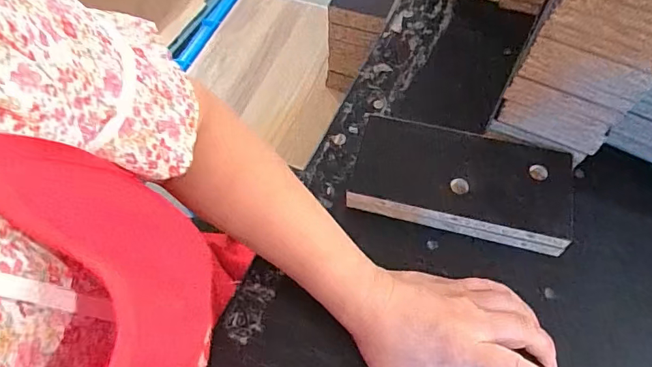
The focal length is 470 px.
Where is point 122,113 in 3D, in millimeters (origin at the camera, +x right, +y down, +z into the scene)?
(-116, -40, 266)

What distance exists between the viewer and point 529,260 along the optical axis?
0.410m

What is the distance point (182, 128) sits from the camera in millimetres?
311

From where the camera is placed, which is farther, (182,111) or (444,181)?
(444,181)

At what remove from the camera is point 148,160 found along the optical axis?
0.958 ft

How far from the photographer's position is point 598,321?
387 mm

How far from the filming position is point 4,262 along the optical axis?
174 millimetres

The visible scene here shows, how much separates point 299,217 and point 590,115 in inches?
10.28

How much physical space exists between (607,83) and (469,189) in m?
0.134

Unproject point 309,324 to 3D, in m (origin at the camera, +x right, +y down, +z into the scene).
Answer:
(-0.014, 0.118, 0.391)

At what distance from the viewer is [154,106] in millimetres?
291

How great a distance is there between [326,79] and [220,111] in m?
0.502

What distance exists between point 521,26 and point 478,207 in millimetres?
260

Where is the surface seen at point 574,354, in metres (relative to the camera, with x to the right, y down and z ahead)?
(0.200, 0.137, 0.376)

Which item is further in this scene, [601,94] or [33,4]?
[601,94]

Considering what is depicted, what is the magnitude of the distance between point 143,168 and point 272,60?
2.123 feet

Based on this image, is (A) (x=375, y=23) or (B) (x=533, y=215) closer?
(B) (x=533, y=215)

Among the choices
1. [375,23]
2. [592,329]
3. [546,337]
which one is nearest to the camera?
[546,337]

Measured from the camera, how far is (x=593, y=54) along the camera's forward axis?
0.349 metres

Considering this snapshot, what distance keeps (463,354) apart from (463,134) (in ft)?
0.681

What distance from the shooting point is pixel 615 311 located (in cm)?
39.0

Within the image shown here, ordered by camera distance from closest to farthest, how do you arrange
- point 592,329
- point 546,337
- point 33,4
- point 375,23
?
point 33,4 < point 546,337 < point 592,329 < point 375,23

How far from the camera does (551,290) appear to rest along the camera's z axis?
400mm
